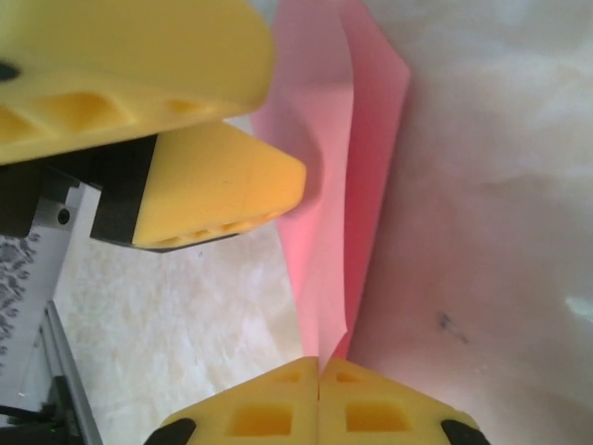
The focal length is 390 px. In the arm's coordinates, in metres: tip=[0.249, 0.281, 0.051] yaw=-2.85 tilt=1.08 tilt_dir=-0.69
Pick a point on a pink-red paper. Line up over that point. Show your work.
Pink-red paper: pixel (330, 112)
Going straight down, the gripper lands at: (423, 377)
Error right in the picture ≈ -0.017 m
Error up in the picture ≈ 0.098 m
Picture right, in the arm's axes = (cos(yaw), sin(yaw)) = (cos(-2.85), sin(-2.85)) = (-0.958, -0.287)
Picture up, in the arm's axes = (-sin(yaw), cos(yaw)) = (0.287, -0.958)
Move = error right × picture right + error up × picture up = -0.017 × (-0.958, -0.287) + 0.098 × (0.287, -0.958) = (0.044, -0.089) m
Goal = tip + move = (0.249, 0.281) + (0.044, -0.089) = (0.293, 0.192) m
Distance to move = √(0.044² + (-0.089)²) = 0.099 m
Lined up to begin with (within 0.02 m)? 0.099 ≥ 0.02, so no
